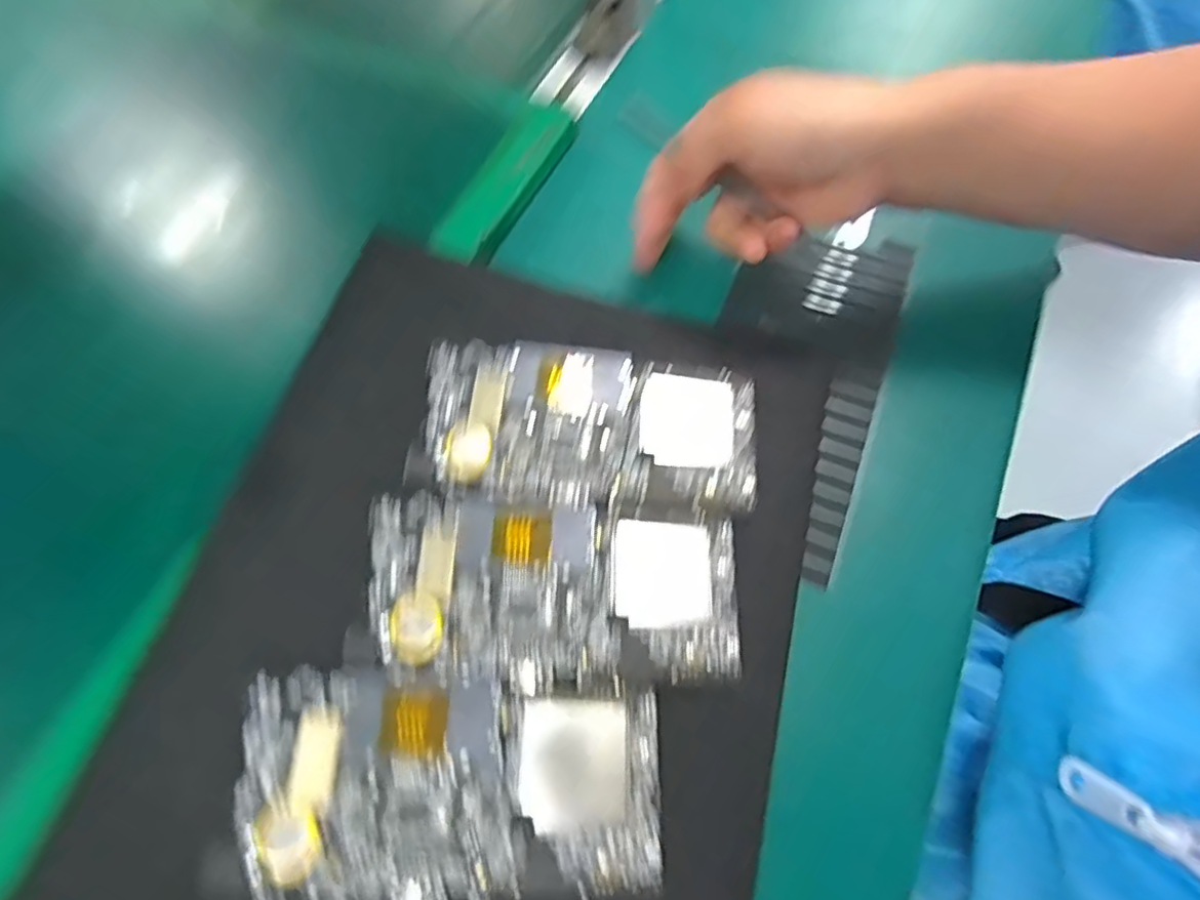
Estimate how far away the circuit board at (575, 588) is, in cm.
27.3
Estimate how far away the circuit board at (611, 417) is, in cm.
30.4
